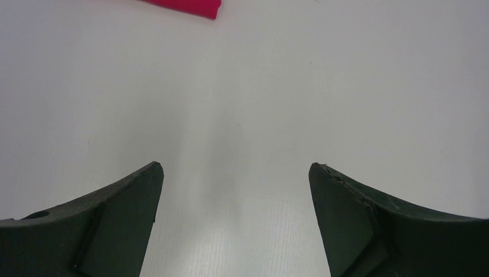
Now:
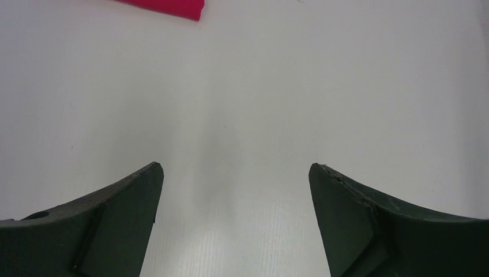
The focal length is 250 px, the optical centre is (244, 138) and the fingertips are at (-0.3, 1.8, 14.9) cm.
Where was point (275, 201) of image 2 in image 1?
[285, 201]
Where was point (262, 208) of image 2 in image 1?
[272, 208]
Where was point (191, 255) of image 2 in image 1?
[201, 253]
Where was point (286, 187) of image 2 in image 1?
[296, 188]
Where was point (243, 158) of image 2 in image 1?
[252, 158]
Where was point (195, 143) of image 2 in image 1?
[204, 142]
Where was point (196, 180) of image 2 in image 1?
[204, 179]
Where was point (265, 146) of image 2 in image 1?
[274, 146]
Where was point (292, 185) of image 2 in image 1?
[300, 185]
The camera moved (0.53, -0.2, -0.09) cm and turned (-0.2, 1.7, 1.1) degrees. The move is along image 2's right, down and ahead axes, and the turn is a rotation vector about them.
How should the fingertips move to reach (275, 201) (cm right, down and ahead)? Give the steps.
Match in image 1: (285, 201)
Lens distortion: small
Corrected for the turn = (285, 201) rotated by (0.2, -1.7, -1.1) degrees = (279, 199)
Disparity in x = 279 - 275 = 4 px, too small to triangulate
Estimated depth ≈ 32.2 cm
Right of the camera = (x - centre x) · depth / focal length = (275 - 244) · 32.2 / 250 = 4.0 cm
Down from the camera = (y - centre y) · depth / focal length = (201 - 138) · 32.2 / 250 = 8.1 cm
Offset = (right, down, depth) - fingertips = (4.0, 8.1, 32.2) - (-0.3, 1.8, 14.9) = (4.3, 6.3, 17.3) cm
Between the fingers? no
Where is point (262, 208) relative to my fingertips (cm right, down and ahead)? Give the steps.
Match in image 1: (272, 208)
Lens distortion: small
Corrected for the turn = (272, 208) rotated by (0.2, -1.7, -1.1) degrees = (266, 206)
Disparity in x = 266 - 262 = 4 px, too small to triangulate
Estimated depth ≈ 31.5 cm
Right of the camera = (x - centre x) · depth / focal length = (262 - 244) · 31.5 / 250 = 2.3 cm
Down from the camera = (y - centre y) · depth / focal length = (208 - 138) · 31.5 / 250 = 8.8 cm
Offset = (right, down, depth) - fingertips = (2.3, 8.8, 31.5) - (-0.3, 1.8, 14.9) = (2.6, 7.0, 16.6) cm
Between the fingers? no
